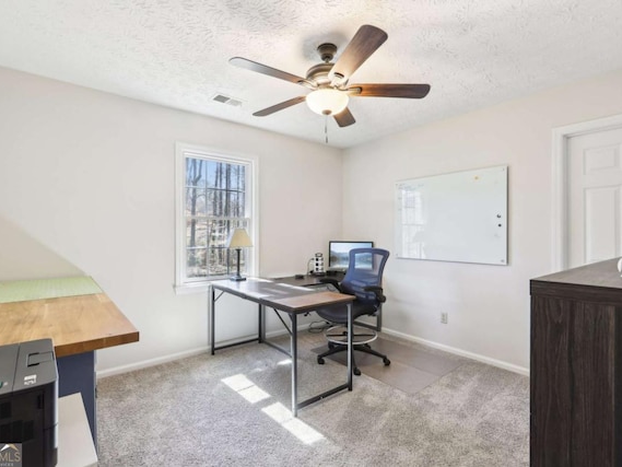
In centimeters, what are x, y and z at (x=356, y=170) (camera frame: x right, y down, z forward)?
(64, -89, 455)

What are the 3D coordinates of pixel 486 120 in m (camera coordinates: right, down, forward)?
(1.73, -1.11, 3.25)

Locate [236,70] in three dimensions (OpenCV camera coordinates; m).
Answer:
(-0.57, -1.24, 2.45)

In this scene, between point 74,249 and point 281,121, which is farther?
point 281,121

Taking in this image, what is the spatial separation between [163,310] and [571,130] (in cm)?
396

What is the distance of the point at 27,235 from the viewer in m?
2.46

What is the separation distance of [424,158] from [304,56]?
2.05 metres

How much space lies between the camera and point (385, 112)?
10.9 ft

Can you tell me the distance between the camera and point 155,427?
211cm

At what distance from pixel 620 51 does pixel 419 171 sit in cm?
183

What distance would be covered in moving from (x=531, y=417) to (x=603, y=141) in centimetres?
276

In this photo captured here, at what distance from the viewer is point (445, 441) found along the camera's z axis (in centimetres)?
201

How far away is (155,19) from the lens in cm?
186

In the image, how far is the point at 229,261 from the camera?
372 centimetres

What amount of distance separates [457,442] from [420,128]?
3.08 metres

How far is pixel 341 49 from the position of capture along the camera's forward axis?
7.17ft

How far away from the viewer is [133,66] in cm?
237

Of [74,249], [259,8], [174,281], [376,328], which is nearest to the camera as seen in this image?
[259,8]

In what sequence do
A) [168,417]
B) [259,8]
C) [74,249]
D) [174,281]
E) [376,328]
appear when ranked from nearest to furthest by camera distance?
[259,8] → [168,417] → [74,249] → [174,281] → [376,328]

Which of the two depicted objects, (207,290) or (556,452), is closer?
(556,452)

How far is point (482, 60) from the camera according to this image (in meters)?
2.36

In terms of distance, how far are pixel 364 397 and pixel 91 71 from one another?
3279 mm
